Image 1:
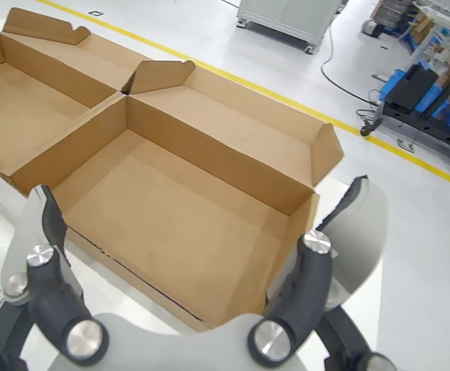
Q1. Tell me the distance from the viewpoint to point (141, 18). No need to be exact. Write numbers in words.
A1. Two hundred ten centimetres

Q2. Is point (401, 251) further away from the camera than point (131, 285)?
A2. Yes

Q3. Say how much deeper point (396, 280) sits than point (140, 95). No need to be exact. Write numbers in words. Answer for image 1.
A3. Seventy-one centimetres

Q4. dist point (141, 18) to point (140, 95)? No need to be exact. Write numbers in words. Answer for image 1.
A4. Two hundred thirty centimetres

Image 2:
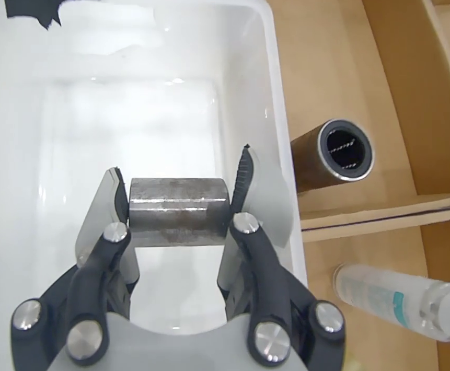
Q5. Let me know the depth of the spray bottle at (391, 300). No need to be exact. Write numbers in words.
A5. Twenty centimetres

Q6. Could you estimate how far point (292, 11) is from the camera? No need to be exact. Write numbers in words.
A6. Twenty-nine centimetres

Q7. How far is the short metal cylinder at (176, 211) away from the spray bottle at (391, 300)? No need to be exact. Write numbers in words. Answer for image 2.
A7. Nineteen centimetres

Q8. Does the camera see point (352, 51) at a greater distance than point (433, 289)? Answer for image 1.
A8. Yes

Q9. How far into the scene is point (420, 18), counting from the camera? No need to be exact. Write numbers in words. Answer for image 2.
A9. Twenty-six centimetres

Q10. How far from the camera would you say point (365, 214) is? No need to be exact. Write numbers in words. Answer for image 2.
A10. Twenty-one centimetres

